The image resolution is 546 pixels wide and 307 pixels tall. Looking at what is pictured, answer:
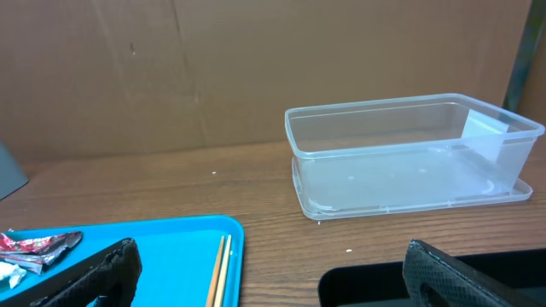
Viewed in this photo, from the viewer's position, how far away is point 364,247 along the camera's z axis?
0.332 metres

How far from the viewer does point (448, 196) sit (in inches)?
15.04

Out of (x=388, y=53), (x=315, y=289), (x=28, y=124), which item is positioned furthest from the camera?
(x=28, y=124)

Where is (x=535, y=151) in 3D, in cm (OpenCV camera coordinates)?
(47.6, -0.2, 49.3)

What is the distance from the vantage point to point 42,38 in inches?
21.40

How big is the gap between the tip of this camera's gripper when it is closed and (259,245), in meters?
0.272

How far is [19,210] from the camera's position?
48.3 centimetres

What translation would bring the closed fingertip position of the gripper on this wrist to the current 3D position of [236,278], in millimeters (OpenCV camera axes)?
(-35, 98, 196)

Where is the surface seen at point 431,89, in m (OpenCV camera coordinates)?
(0.345, -0.136, 0.590)

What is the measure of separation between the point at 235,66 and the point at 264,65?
0.058 metres

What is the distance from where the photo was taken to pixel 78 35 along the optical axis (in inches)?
21.24

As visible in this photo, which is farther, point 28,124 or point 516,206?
point 28,124

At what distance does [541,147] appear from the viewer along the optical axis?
1.651 feet

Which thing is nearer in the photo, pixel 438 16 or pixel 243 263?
pixel 243 263

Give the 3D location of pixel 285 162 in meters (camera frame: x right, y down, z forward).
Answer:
(0.029, 0.020, 0.547)

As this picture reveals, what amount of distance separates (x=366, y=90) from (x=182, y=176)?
41.9 cm

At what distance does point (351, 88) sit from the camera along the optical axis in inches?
23.20

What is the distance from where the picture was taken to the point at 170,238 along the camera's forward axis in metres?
0.376

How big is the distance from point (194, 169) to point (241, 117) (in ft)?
0.504

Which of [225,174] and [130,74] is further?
[130,74]

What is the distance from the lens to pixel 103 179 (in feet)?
1.834

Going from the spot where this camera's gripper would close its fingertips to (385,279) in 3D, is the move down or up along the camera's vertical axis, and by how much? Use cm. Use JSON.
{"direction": "down", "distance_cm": 8.3}

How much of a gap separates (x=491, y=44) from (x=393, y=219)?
17.71 inches

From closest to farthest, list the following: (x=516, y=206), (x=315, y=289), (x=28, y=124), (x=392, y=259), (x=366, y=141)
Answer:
(x=315, y=289) < (x=392, y=259) < (x=516, y=206) < (x=366, y=141) < (x=28, y=124)

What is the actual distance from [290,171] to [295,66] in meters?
0.220

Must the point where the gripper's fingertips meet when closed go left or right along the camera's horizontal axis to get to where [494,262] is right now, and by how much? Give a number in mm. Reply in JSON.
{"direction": "right", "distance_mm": 205}

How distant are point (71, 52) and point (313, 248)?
59.7 centimetres
